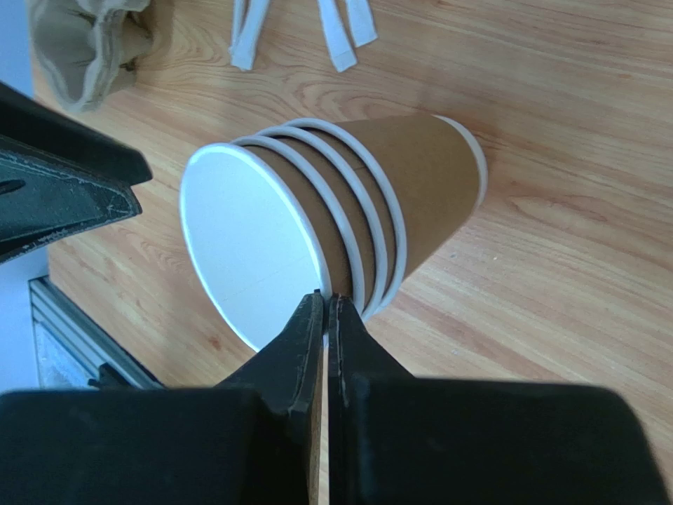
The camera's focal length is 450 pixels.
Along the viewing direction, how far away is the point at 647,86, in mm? 202 mm
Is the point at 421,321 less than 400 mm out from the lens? yes
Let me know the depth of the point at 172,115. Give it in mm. 392 mm
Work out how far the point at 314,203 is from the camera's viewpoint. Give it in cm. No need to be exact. 14 cm
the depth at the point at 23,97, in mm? 163 mm
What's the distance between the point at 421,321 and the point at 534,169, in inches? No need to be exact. 5 in
